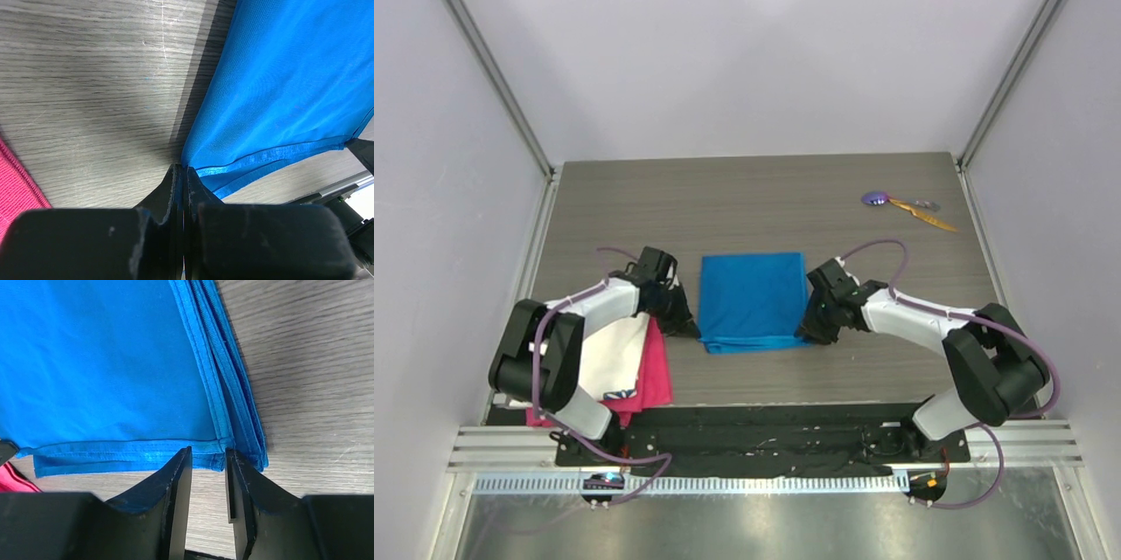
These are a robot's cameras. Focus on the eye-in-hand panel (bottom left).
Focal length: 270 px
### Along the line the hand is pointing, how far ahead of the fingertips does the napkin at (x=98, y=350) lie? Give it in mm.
Approximately 48mm

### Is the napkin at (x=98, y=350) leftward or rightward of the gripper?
Left

